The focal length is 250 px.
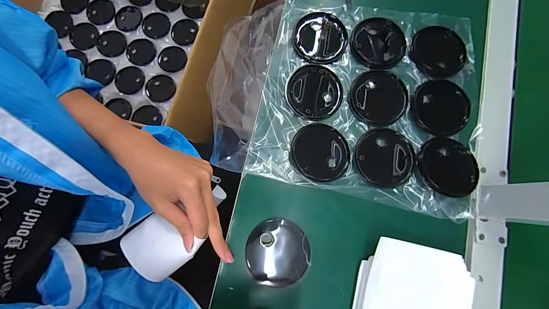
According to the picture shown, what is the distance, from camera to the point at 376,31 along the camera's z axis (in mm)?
361

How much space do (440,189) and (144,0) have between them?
2.804 ft

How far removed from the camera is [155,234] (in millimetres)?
318

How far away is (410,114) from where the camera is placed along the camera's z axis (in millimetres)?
338

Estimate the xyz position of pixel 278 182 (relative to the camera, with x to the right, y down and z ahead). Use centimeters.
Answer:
(0.5, 3.7, 32.3)

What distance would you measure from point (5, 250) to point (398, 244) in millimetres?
439

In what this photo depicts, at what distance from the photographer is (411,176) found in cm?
32.0

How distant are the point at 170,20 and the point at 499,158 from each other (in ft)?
2.626

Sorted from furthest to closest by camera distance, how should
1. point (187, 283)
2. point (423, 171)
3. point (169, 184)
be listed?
point (187, 283) → point (423, 171) → point (169, 184)

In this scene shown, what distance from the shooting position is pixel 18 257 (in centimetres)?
28.4

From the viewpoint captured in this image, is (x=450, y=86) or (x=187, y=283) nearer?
(x=450, y=86)

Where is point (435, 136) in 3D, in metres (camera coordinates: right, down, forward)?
(0.214, -0.024, 0.332)

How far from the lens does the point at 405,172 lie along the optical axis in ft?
1.058

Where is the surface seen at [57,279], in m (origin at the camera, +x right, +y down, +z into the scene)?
(-0.252, 0.145, 0.290)

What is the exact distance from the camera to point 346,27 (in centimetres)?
36.0

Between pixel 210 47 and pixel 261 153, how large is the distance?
0.303 metres

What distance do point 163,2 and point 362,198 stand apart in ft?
2.494

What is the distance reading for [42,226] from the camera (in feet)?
1.023

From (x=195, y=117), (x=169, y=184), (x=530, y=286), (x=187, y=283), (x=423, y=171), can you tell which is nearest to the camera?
(x=169, y=184)

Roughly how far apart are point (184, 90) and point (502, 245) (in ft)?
1.946

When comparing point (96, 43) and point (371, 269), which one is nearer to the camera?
point (371, 269)

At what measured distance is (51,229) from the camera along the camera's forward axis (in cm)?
32.5

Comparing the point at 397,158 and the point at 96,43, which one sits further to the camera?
the point at 96,43
